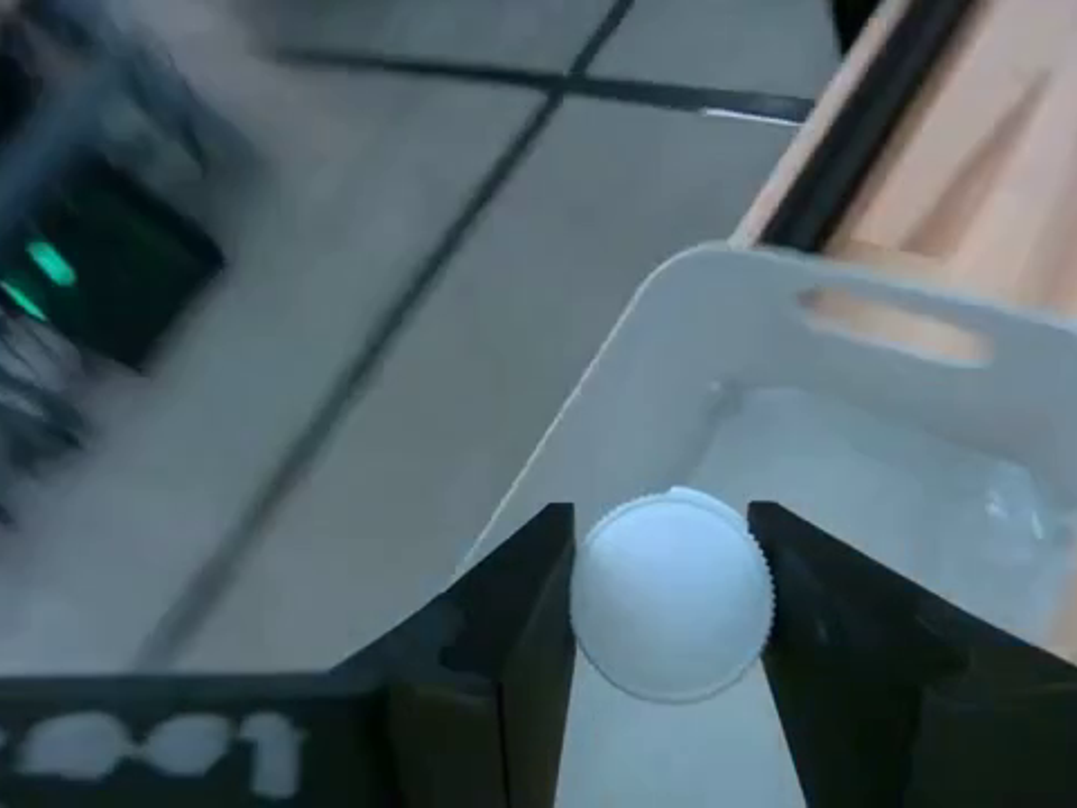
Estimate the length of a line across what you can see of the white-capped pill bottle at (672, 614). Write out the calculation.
Real span: about 2.6 cm
Edge pixels: (672, 490), (672, 703)
Span in pixels = 703 - 490 = 213 px
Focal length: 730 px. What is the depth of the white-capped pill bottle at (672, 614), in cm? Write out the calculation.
Distance = focal length * real span / span in pixels = 730 * 2.6 / 213 = 8.9 cm
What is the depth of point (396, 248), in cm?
191.8
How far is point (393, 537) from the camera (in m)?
1.432
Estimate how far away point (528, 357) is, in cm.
150.6
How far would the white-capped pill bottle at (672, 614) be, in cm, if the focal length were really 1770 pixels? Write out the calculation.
Distance = focal length * real span / span in pixels = 1770 * 2.6 / 213 = 21.6 cm
